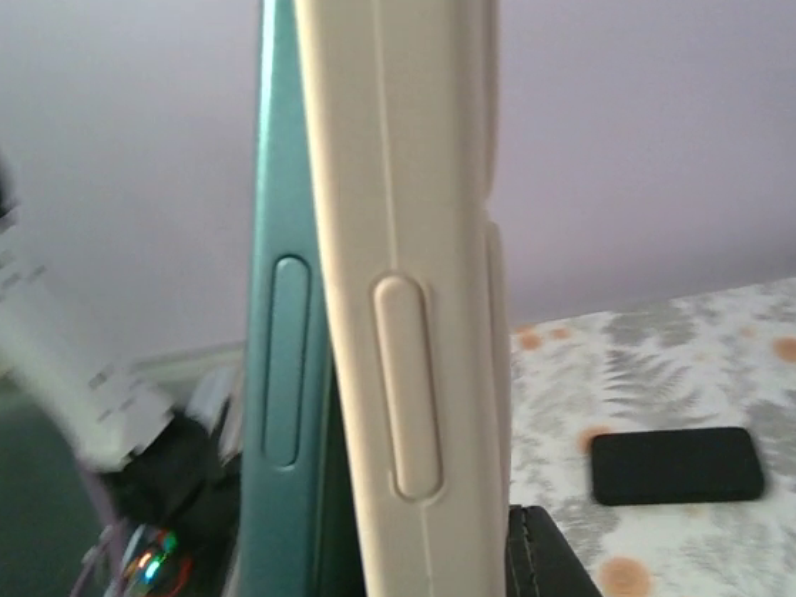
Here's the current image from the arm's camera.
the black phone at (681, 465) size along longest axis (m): 0.147
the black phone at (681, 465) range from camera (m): 0.548
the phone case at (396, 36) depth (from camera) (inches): 1.5
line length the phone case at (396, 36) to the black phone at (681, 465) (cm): 56.5
